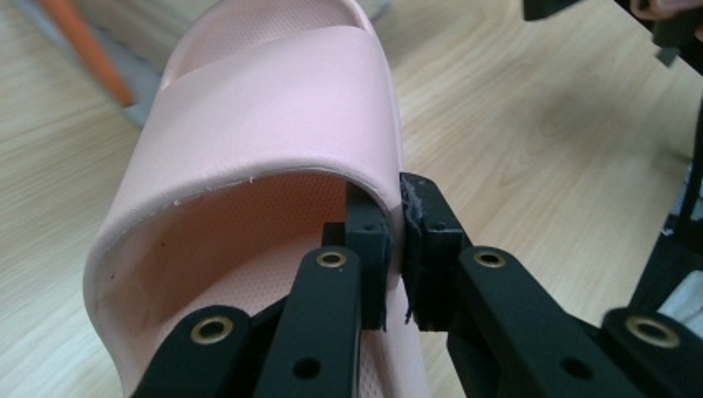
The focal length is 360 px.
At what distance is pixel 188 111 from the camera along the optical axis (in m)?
0.107

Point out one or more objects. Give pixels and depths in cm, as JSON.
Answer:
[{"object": "pink slipper", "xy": [274, 116], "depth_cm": 9.5}]

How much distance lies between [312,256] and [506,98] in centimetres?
29.9

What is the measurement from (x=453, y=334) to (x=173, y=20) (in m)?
0.195

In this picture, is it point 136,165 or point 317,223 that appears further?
point 317,223

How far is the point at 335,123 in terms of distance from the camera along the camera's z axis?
9.5 cm

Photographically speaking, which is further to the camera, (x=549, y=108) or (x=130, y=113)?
(x=549, y=108)

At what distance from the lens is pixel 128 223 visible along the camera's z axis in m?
0.086

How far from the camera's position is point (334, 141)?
0.090 m

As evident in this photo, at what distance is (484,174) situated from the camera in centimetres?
27.5

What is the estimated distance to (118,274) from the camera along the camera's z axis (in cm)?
10.0

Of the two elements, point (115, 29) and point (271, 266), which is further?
point (115, 29)

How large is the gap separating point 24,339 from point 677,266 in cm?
43.2

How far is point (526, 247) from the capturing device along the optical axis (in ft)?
0.852

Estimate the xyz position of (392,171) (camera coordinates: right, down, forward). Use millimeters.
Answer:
(11, -8, 99)

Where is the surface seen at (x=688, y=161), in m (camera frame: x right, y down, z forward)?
(0.336, -0.037, 0.356)

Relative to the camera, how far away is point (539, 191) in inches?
11.20

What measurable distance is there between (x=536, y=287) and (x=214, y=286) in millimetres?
126
